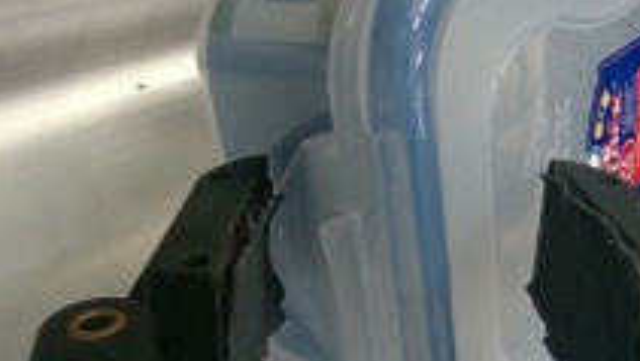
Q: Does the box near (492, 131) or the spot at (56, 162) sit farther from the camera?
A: The spot at (56, 162)
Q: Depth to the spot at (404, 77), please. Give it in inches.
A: 3 inches
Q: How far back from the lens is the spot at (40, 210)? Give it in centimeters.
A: 17 centimeters
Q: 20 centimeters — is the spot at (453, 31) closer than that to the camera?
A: Yep
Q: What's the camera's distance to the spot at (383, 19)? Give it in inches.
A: 3 inches
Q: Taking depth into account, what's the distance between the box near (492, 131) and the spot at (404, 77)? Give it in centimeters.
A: 2 centimeters
